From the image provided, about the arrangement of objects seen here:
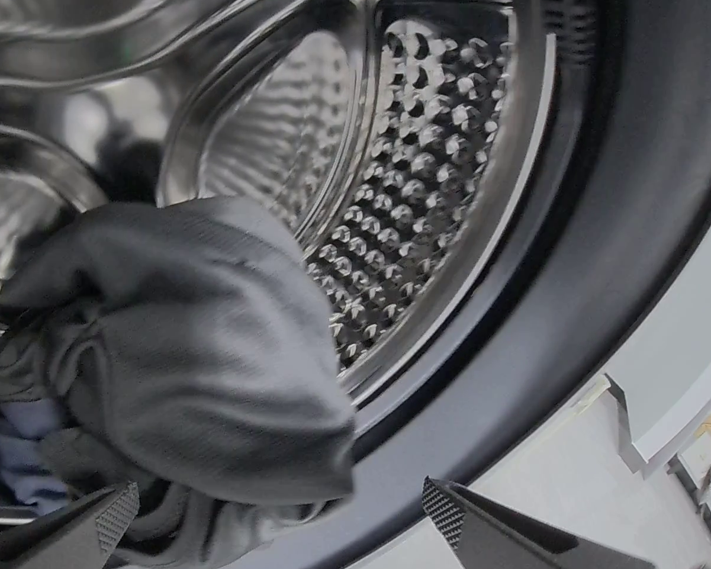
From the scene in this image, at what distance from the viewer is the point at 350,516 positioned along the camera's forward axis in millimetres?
147

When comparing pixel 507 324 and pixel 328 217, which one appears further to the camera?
pixel 328 217

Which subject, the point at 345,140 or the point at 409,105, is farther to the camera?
the point at 345,140

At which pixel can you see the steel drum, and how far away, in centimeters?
[370, 150], 35.4 centimeters

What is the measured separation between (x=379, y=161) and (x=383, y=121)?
45 mm

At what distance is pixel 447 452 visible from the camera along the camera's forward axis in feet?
0.516

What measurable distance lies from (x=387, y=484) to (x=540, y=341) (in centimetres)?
11.2

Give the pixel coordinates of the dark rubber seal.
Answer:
[608,269]

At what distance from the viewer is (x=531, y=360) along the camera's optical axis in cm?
14.5

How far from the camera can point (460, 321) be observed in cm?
17.1

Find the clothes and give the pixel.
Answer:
(181,350)

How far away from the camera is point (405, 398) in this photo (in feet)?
0.592

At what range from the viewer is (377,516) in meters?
0.147

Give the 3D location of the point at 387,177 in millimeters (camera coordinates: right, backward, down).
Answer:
(37, -341, -116)

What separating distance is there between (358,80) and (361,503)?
0.387 m

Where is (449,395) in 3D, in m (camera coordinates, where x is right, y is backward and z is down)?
(0.054, -0.167, 0.060)

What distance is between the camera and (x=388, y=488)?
6.16 inches

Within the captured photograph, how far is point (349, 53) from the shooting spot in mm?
295

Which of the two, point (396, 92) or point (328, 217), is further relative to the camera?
point (328, 217)

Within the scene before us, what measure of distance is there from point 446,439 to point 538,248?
108 mm
